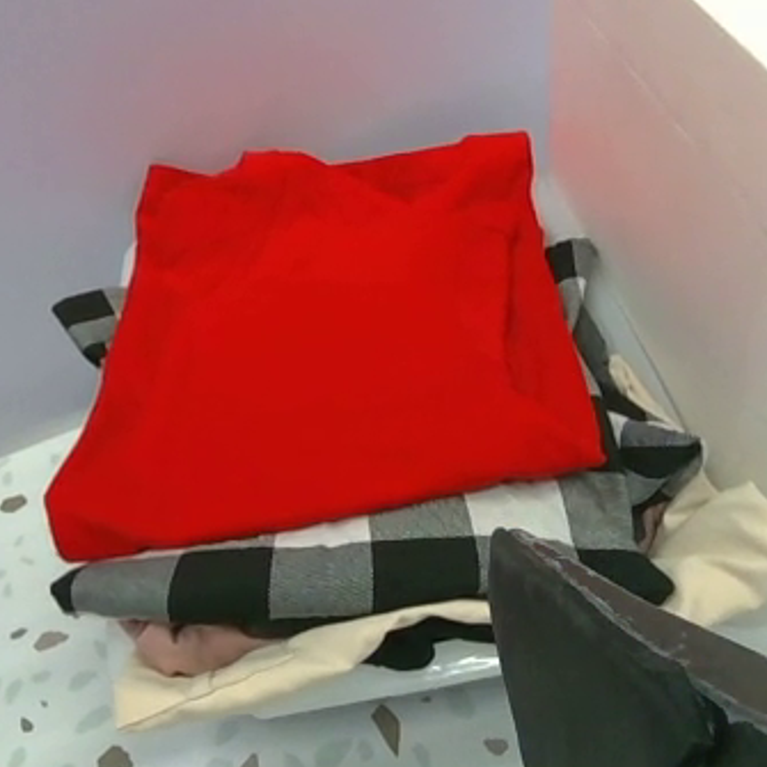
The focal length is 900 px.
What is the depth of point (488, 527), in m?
0.347
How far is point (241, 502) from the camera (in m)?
0.377
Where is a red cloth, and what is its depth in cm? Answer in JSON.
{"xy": [344, 337], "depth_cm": 46.6}
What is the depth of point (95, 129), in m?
0.540
